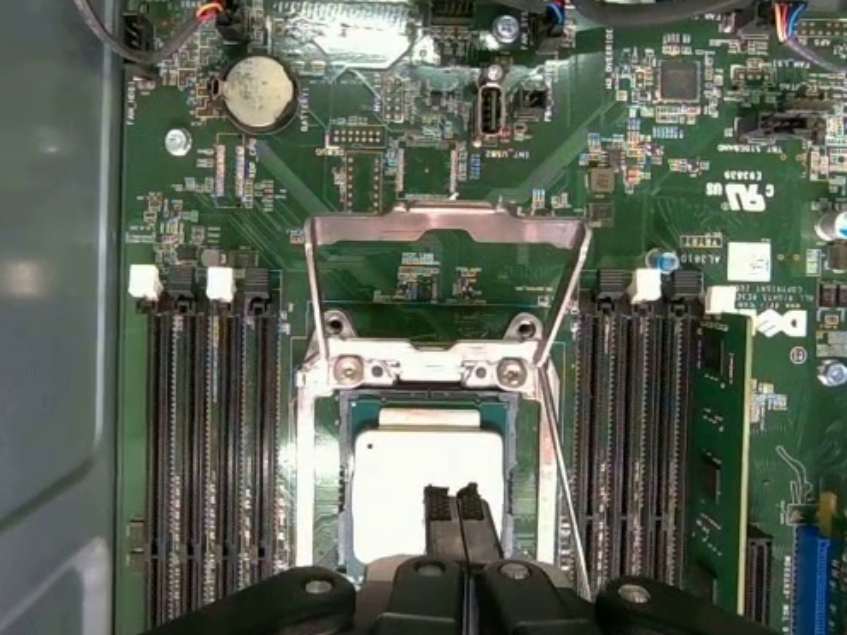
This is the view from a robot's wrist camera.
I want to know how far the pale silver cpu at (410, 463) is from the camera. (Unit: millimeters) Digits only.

193

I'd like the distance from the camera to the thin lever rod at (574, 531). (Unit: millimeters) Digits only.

201

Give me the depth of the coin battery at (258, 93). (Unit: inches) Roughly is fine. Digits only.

8

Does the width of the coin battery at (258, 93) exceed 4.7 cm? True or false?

False.

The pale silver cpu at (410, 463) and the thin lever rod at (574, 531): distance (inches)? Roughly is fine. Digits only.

2

